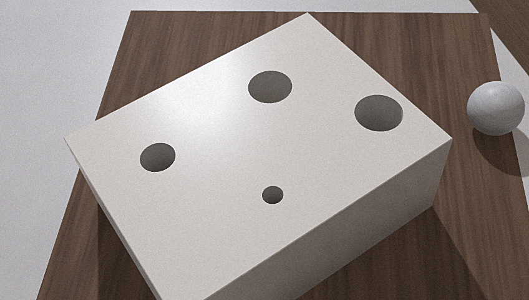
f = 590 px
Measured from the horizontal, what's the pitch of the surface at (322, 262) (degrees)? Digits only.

90

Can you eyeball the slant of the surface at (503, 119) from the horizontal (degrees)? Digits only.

65

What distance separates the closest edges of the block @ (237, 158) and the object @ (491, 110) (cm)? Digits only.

6.4

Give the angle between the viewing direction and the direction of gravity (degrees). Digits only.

37

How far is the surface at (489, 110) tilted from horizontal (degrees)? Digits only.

52

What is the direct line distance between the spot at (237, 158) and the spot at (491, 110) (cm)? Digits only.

19.0

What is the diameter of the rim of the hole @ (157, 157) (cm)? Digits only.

2.2

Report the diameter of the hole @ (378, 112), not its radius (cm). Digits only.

3.0

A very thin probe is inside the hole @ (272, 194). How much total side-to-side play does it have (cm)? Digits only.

1.2

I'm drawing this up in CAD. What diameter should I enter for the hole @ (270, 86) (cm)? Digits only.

2.9

